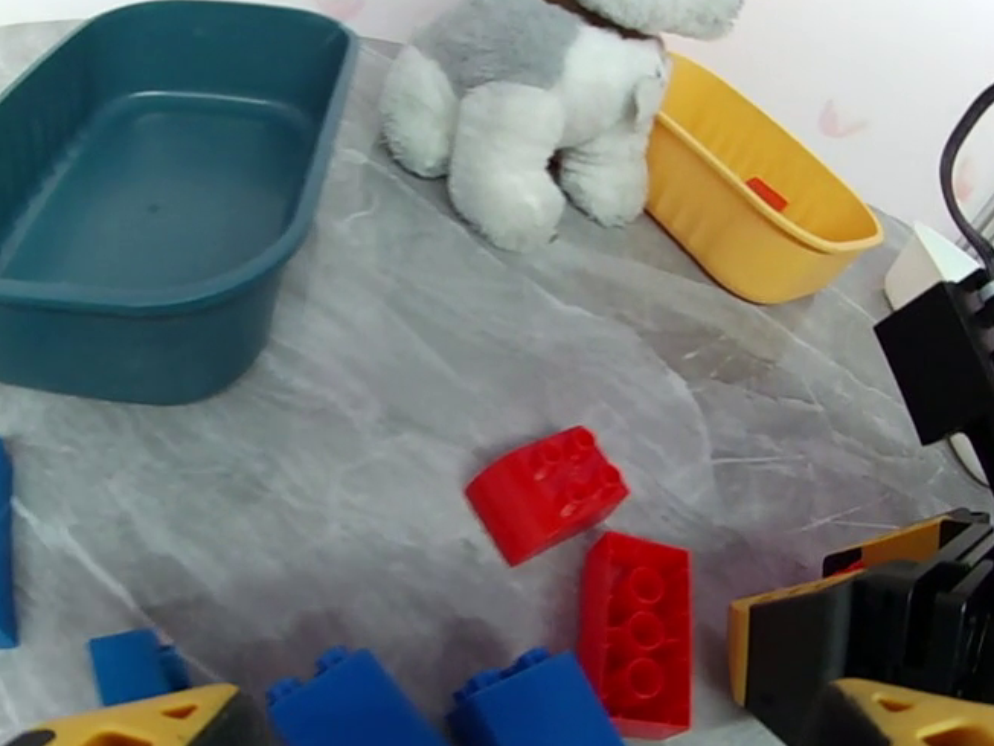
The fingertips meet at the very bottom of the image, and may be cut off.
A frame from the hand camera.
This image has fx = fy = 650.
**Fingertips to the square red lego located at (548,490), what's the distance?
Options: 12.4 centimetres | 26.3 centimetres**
12.4 centimetres

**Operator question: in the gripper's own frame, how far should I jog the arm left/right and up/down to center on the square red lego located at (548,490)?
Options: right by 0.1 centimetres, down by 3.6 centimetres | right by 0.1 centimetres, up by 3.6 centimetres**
right by 0.1 centimetres, down by 3.6 centimetres

